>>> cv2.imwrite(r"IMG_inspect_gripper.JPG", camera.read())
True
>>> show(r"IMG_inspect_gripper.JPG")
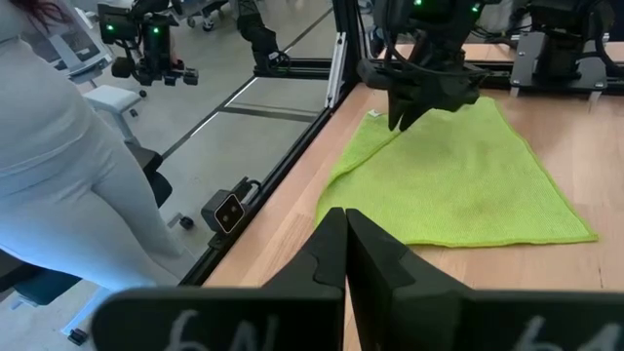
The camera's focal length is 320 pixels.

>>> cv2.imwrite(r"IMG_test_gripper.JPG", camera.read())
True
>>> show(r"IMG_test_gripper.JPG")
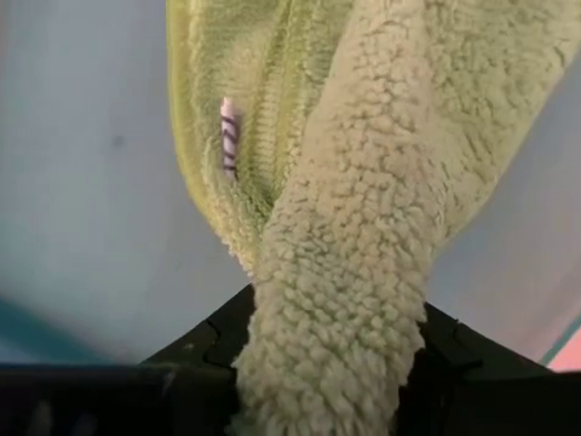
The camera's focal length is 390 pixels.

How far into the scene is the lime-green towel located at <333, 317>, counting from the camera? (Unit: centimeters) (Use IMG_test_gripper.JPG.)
around 6.3 cm

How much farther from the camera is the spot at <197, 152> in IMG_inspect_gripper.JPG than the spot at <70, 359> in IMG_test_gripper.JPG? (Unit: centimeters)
206.1 cm

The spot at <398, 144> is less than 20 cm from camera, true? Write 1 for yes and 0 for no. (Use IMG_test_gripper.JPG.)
1

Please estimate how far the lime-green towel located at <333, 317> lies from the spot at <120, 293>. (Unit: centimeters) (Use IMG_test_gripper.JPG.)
around 12.6 cm

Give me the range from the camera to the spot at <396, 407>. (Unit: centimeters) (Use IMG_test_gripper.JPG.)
around 6.2 cm

